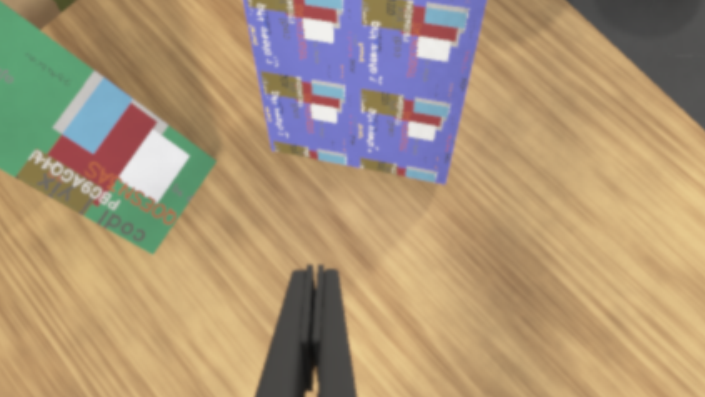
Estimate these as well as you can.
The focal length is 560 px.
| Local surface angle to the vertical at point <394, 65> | 20° |
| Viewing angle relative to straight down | 17° |
